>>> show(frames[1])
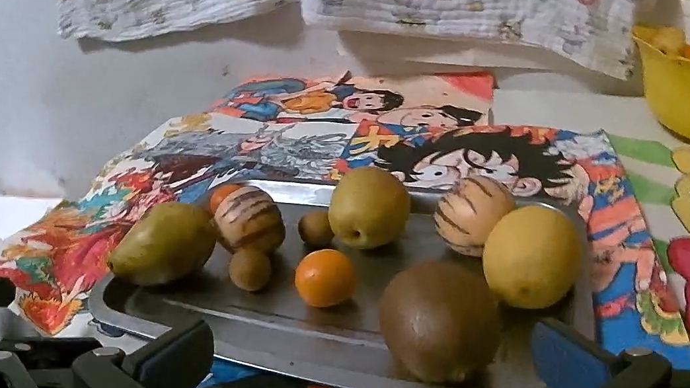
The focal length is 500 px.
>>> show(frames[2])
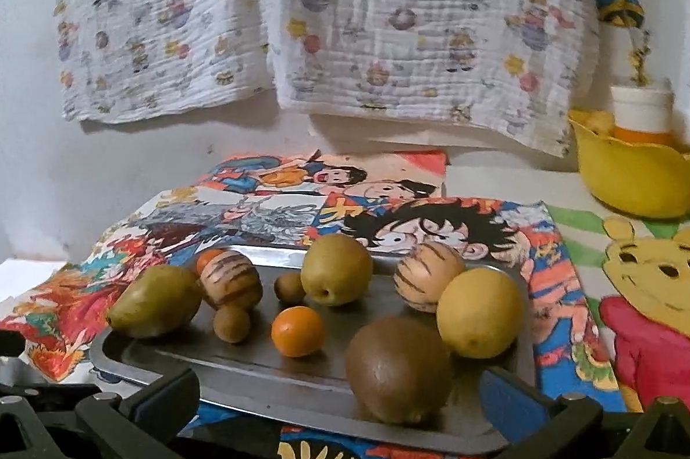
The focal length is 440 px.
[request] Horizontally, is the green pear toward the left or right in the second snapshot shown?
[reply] left
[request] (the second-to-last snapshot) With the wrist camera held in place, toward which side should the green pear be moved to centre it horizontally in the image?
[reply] right
